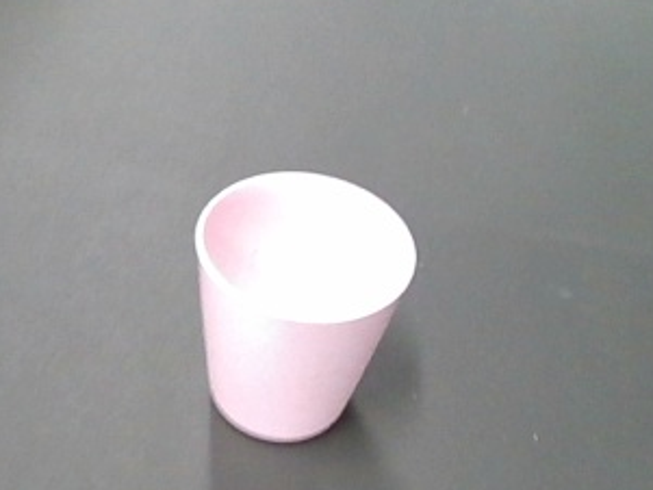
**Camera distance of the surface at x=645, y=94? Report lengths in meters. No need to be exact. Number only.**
0.58

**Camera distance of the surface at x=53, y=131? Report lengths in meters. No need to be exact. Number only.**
0.45

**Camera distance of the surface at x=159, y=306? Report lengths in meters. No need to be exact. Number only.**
0.37

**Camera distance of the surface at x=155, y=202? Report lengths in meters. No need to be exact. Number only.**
0.42

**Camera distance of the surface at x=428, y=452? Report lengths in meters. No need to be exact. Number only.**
0.33

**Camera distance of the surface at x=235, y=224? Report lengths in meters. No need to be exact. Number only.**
0.31

